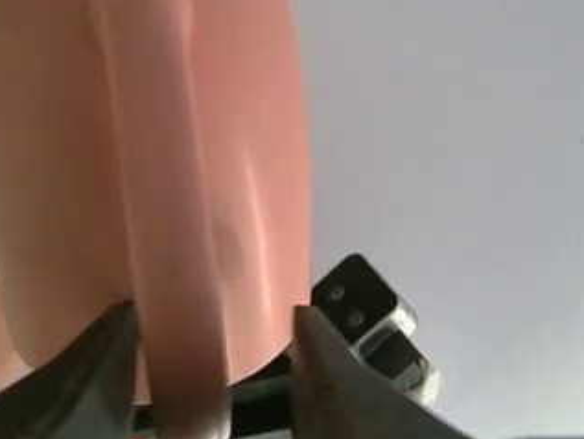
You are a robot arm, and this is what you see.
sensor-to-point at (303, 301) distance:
18 cm.
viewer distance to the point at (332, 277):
34 cm.
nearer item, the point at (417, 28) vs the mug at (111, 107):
The mug at (111, 107).
